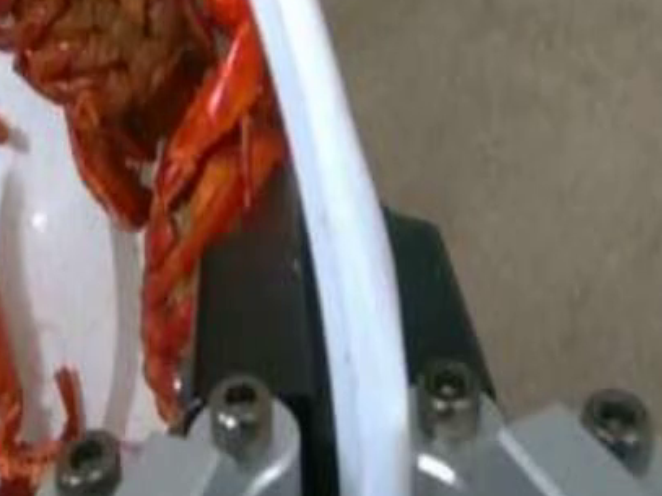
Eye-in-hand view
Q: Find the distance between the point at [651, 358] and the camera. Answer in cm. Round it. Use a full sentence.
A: Looking through the camera, the point at [651, 358] is about 73 centimeters away.
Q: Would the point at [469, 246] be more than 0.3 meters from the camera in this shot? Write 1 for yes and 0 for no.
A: 1
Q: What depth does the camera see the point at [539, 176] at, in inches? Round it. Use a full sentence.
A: The point at [539, 176] appears at a camera distance of 29 inches.
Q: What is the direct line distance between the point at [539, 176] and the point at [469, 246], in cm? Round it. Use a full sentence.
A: A straight line from the point at [539, 176] to the point at [469, 246] would be 8 centimeters long.
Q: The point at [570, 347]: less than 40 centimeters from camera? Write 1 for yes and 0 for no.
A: 0
